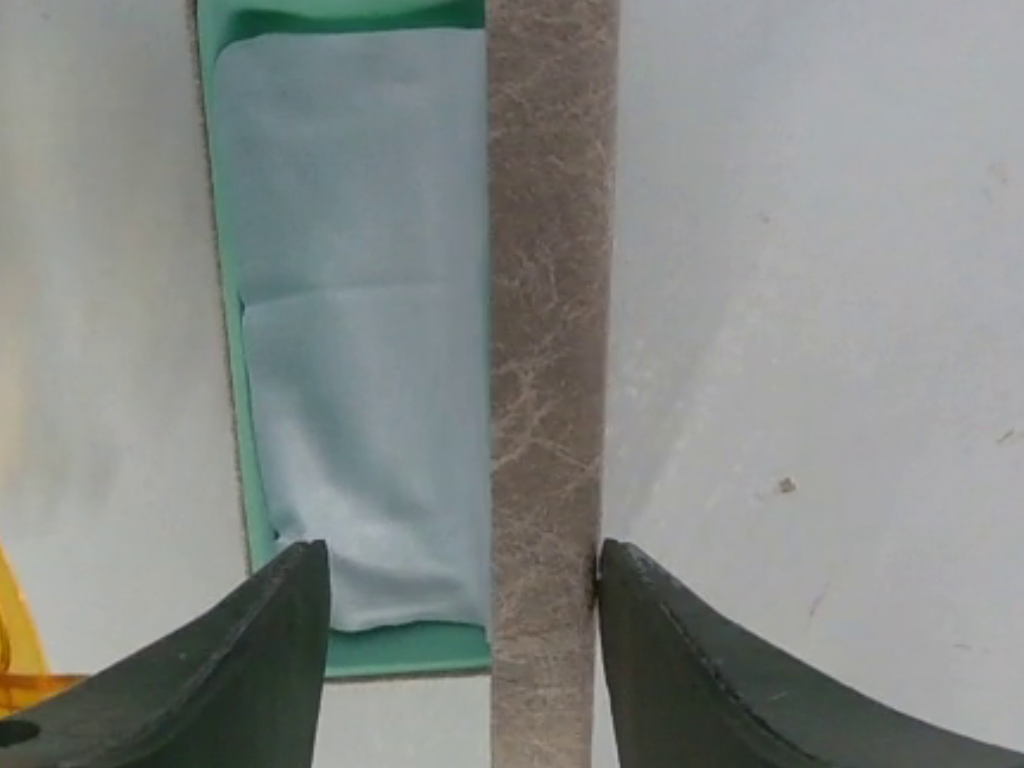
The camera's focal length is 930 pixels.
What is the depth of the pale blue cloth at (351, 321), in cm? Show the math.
True span ≈ 14.5 cm
Edges: (346, 33), (358, 628)
Span in pixels = √((358 − 346)² + (628 − 33)²) = 595 px
Depth = focal length × true span / span in pixels = 930 × 14.5 / 595 = 22.7 cm
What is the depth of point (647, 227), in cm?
21.7
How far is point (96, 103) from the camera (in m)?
0.204
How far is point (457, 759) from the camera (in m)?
0.266
